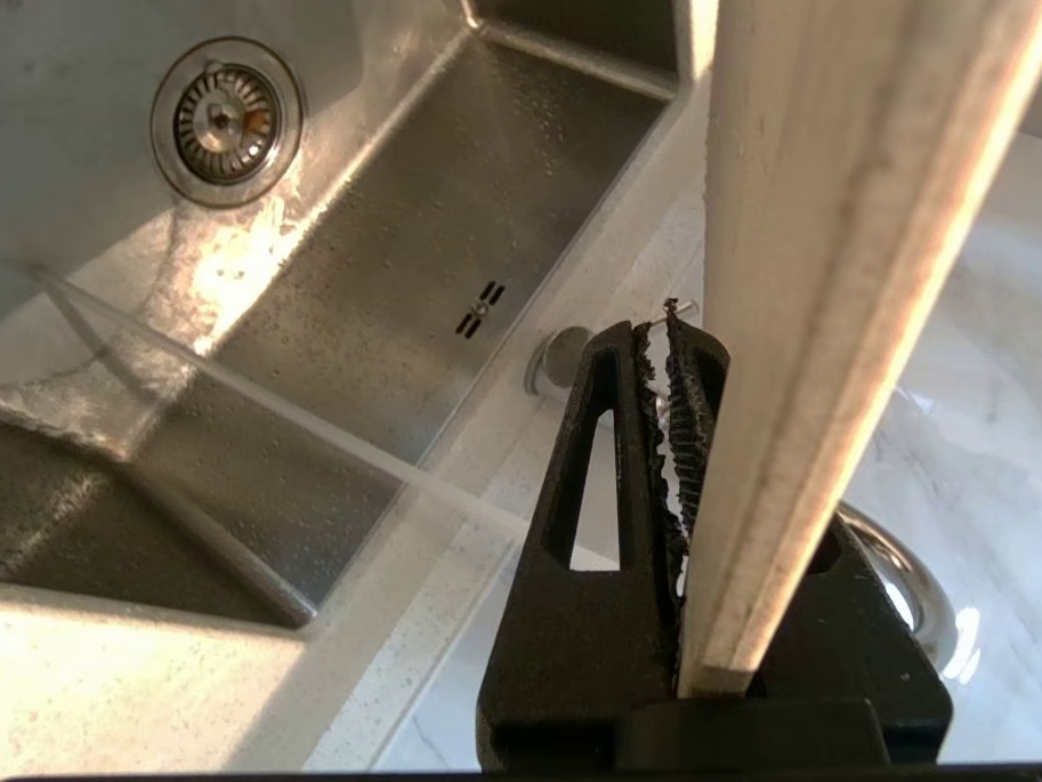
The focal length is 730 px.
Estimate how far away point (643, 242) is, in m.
0.633
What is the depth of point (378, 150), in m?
0.613
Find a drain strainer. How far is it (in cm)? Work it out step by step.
Position in the image: (227, 101)
Opposite edges: (226, 38), (226, 206)
Apparent span = 206 - 38 = 168 px
True span ~ 11.2 cm
Distance from the camera = focal length * true span / apparent span = 730 * 11.2 / 168 = 48.7 cm
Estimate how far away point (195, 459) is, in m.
0.534
